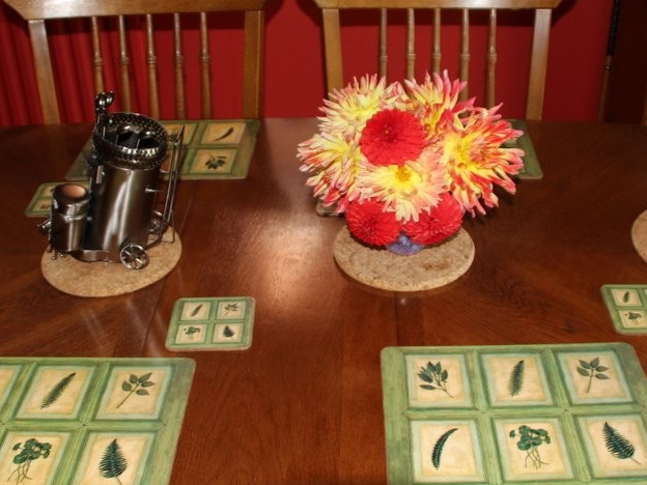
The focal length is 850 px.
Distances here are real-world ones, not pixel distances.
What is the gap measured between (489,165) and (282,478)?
466 mm

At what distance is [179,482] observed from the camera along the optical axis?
0.90 m

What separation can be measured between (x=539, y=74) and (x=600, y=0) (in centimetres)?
101

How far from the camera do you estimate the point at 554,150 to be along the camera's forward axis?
1473 millimetres

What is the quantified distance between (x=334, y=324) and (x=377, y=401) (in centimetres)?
15

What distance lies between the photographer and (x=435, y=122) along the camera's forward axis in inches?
42.0

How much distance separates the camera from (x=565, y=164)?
1.43m

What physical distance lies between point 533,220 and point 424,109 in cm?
31

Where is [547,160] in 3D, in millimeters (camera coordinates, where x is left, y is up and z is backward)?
(-389, 143, -1446)

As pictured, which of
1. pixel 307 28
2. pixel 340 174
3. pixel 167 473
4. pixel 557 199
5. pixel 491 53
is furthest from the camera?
pixel 307 28

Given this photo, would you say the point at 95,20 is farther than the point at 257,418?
Yes

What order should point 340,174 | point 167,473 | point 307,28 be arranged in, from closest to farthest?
point 167,473 < point 340,174 < point 307,28

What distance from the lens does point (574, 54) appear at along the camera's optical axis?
8.48 ft

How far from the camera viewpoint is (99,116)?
1176 millimetres

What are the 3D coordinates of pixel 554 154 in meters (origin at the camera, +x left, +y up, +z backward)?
(-0.40, 0.15, -1.46)

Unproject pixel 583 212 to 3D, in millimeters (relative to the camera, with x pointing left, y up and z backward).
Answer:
(-404, 46, -1297)

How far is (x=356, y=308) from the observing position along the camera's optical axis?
1119 millimetres

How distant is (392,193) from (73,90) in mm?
1727

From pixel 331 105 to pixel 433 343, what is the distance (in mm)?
340

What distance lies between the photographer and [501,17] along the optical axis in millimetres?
2499

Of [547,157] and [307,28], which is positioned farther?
[307,28]

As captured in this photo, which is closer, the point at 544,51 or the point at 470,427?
the point at 470,427

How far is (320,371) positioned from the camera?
1018 mm
